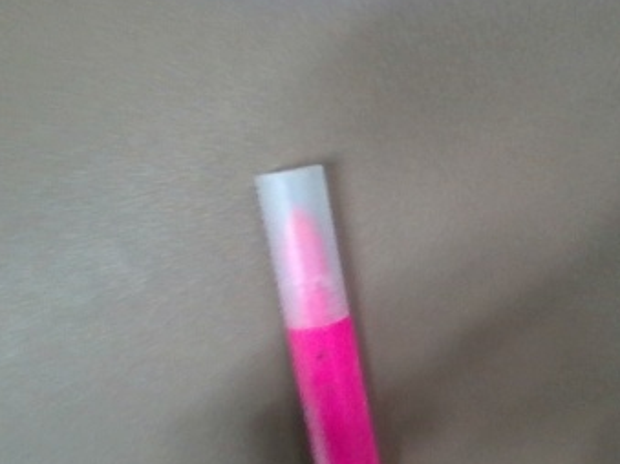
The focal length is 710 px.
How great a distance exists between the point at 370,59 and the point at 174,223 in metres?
0.06

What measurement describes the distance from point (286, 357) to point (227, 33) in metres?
0.07

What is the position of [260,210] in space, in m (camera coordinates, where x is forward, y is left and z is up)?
(0.168, 0.011, 0.005)

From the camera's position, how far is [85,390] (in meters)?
0.18

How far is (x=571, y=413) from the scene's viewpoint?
16.4 centimetres

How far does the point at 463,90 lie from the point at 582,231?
42mm

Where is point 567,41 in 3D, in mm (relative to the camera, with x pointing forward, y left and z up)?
(152, -56, 41)

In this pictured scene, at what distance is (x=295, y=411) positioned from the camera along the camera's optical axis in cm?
17.4

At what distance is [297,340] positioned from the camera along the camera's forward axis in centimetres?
16.2

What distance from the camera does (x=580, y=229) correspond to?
15.7 centimetres

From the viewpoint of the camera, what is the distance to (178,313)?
175mm

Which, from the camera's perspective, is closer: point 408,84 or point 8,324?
point 408,84

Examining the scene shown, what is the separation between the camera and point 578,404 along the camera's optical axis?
0.16 m

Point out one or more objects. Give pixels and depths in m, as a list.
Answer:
- magenta pen (335, 448): 0.165 m

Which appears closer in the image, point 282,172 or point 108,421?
point 282,172

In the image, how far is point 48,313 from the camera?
0.589 feet

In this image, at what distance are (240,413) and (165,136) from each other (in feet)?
0.23
